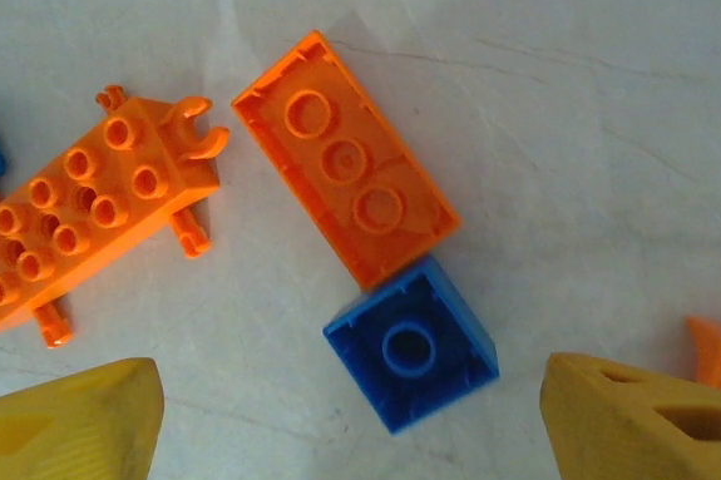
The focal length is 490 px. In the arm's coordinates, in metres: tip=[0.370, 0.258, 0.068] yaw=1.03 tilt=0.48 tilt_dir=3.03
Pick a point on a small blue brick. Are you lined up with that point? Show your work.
Small blue brick: pixel (411, 344)
Spot straight below the gripper: (377, 334)
Gap right in the picture ≈ 0.008 m
Gap up in the picture ≈ -0.002 m
Picture right, in the arm's axes = (cos(yaw), sin(yaw)) = (cos(1.03), sin(1.03)) = (0.515, 0.857)
Picture up, in the arm's axes = (-sin(yaw), cos(yaw)) = (-0.857, 0.515)
Move = gap right × picture right + gap up × picture up = 0.008 × (0.515, 0.857) + (-0.002) × (-0.857, 0.515) = (0.006, 0.006) m
Target = tip + move = (0.370, 0.258) + (0.006, 0.006) = (0.376, 0.264) m
Length of the move = √(0.006² + 0.006²) = 0.008 m
Lined up (within 0.02 m)? 0.008 < 0.02, so yes
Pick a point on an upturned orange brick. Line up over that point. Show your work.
Upturned orange brick: pixel (345, 192)
Spot straight below the gripper: (377, 334)
Gap right in the picture ≈ -0.009 m
Gap up in the picture ≈ 0.037 m
Picture right, in the arm's axes = (cos(yaw), sin(yaw)) = (cos(1.03), sin(1.03)) = (0.515, 0.857)
Picture up, in the arm's axes = (-sin(yaw), cos(yaw)) = (-0.857, 0.515)
Move = gap right × picture right + gap up × picture up = -0.009 × (0.515, 0.857) + 0.037 × (-0.857, 0.515) = (-0.036, 0.011) m
Target = tip + move = (0.370, 0.258) + (-0.036, 0.011) = (0.334, 0.269) m
Length of the move = √((-0.036)² + 0.011²) = 0.038 m
Lined up before moving (within 0.02 m)? 0.038 ≥ 0.02, so no
